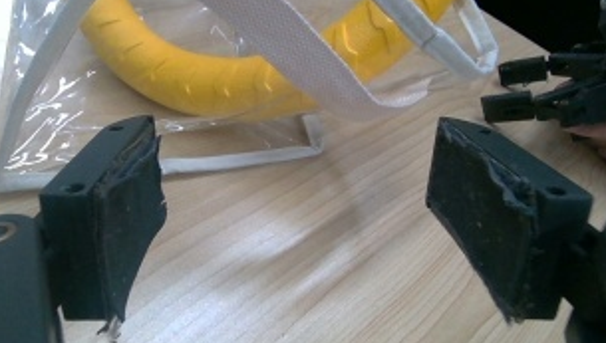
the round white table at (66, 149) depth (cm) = Not in view
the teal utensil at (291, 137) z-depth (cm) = Not in this picture
